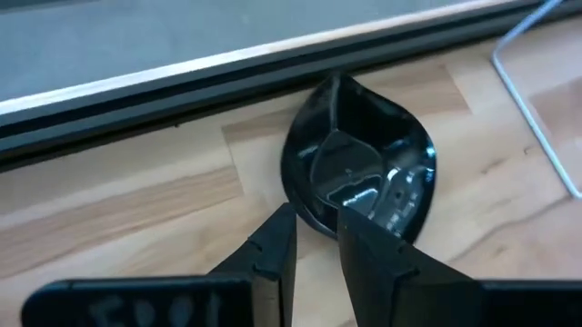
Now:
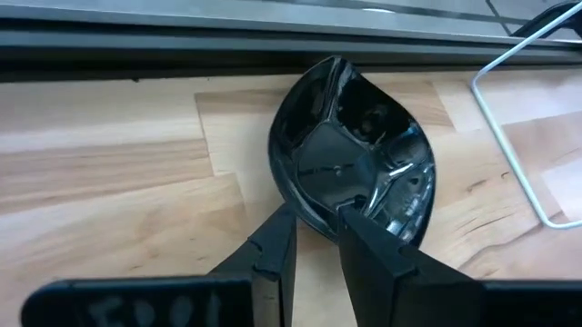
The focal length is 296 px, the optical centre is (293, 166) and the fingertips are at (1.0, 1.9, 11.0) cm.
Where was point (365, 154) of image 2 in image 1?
[373, 155]
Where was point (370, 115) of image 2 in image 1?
[372, 122]
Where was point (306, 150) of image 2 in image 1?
[319, 160]
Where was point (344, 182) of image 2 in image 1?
[356, 183]
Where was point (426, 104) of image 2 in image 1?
[439, 91]
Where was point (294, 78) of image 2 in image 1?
[306, 93]
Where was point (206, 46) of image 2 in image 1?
[224, 90]
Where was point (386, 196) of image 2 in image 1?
[388, 193]
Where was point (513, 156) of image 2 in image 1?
[539, 128]
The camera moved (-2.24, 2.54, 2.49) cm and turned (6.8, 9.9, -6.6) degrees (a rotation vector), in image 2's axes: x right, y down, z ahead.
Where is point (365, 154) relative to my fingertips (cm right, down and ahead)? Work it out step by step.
Same point in image 1: (373, 155)
Lens distortion: small
With the camera's turn undone = (373, 155) rotated by (-6.8, -9.9, 6.6) degrees = (319, 196)
Shift in x = 319 - 365 = -46 px
Pixels from centre = 319 - 293 = 26 px
Depth = (focal length · move right - pixels from centre · move ahead) / shift = (296 · (-2.24) - 26 · 2.49) / (-46) = (-663.04 - 64.74) / (-46) = -727.78 / (-46) = 15.8 cm
Right of the camera = (x - centre x) · depth / focal length = (365 - 293) · 15.8 / 296 = 3.8 cm
Down from the camera = (y - centre y) · depth / focal length = (154 - 166) · 15.8 / 296 = -0.6 cm
From the fingertips = (right, down, depth) - fingertips = (3.8, -0.6, 15.8) - (1.0, 1.9, 11.0) = (2.8, -2.5, 4.8) cm
Between the fingers? no
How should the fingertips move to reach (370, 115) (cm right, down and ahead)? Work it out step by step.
Same point in image 1: (372, 122)
Lens distortion: small
With the camera's turn undone = (372, 122) rotated by (-6.8, -9.9, 6.6) degrees = (321, 164)
Shift in x = 321 - 370 = -49 px
Pixels from centre = 321 - 293 = 28 px
Depth = (focal length · move right - pixels from centre · move ahead) / shift = (296 · (-2.24) - 28 · 2.49) / (-49) = (-663.04 - 69.72) / (-49) = -732.76 / (-49) = 15.0 cm
Right of the camera = (x - centre x) · depth / focal length = (370 - 293) · 15.0 / 296 = 3.9 cm
Down from the camera = (y - centre y) · depth / focal length = (115 - 166) · 15.0 / 296 = -2.6 cm
From the fingertips = (right, down, depth) - fingertips = (3.9, -2.6, 15.0) - (1.0, 1.9, 11.0) = (2.9, -4.5, 4.0) cm
Between the fingers? no
